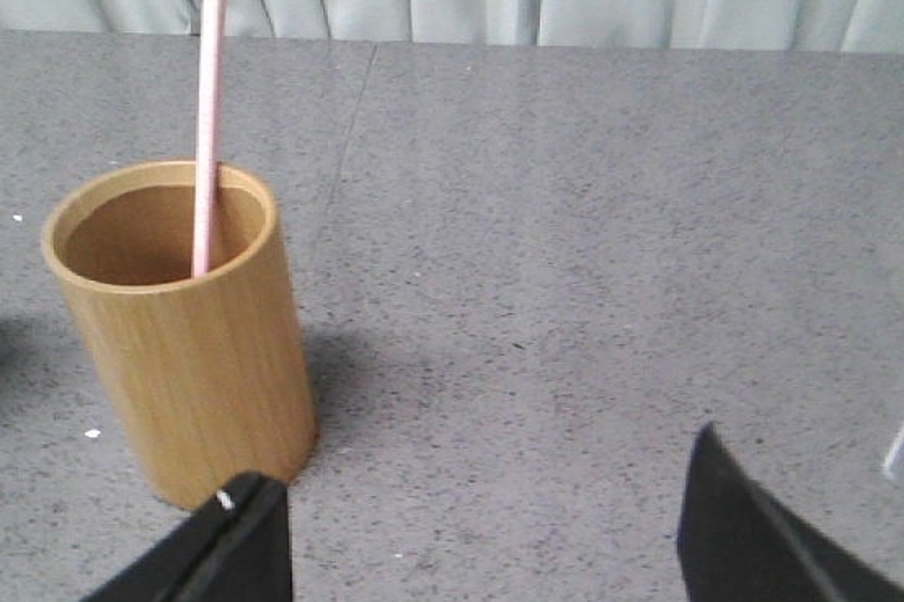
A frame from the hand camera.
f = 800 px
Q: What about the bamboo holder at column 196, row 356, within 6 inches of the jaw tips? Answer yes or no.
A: No
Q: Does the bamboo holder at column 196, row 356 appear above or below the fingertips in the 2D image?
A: Above
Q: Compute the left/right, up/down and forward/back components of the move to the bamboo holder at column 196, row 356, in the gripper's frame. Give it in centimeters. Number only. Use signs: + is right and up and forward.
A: [-10, -5, 16]
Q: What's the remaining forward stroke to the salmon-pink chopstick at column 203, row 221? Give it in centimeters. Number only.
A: 21
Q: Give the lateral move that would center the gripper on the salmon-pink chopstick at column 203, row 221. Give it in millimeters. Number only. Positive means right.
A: -108
